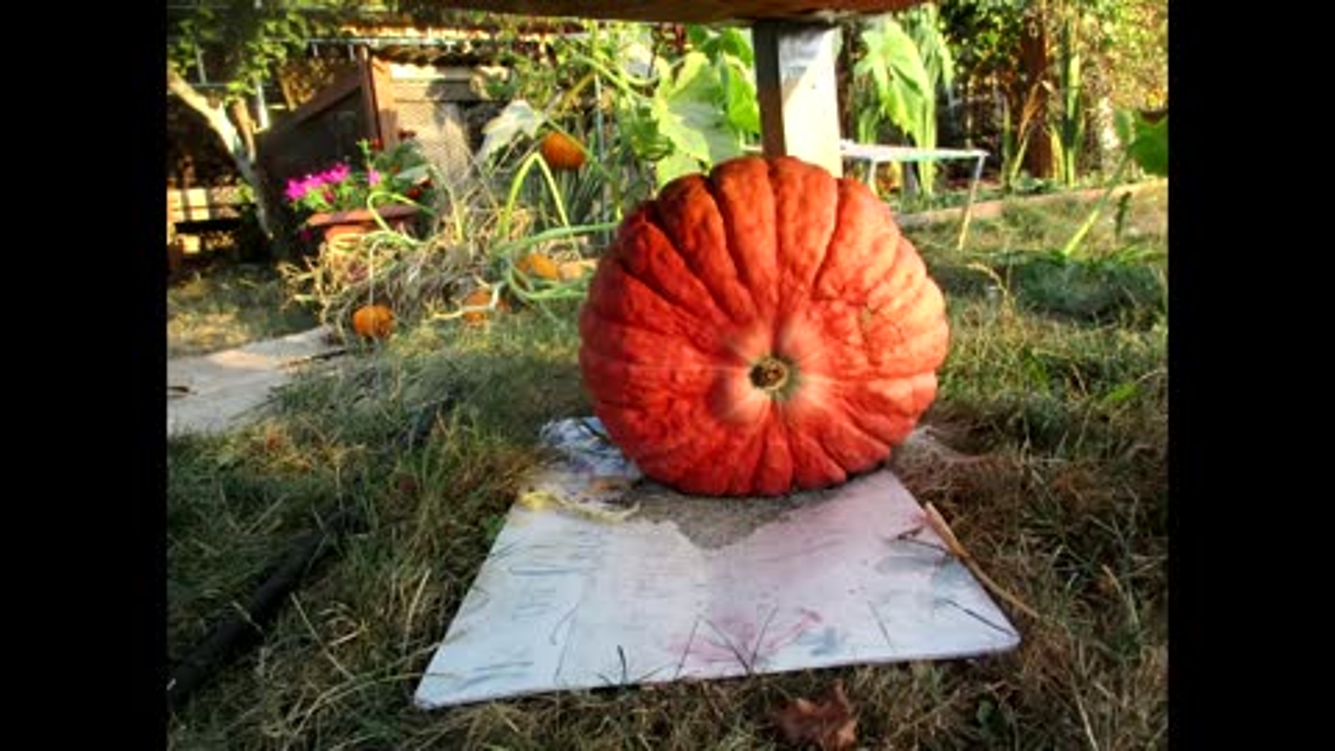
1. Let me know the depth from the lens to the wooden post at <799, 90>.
approx. 1.61 m
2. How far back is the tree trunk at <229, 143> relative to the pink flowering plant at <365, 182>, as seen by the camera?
approx. 0.93 m
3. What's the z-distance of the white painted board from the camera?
approx. 1.21 m
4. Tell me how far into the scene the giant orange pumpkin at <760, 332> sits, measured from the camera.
approx. 1.34 m
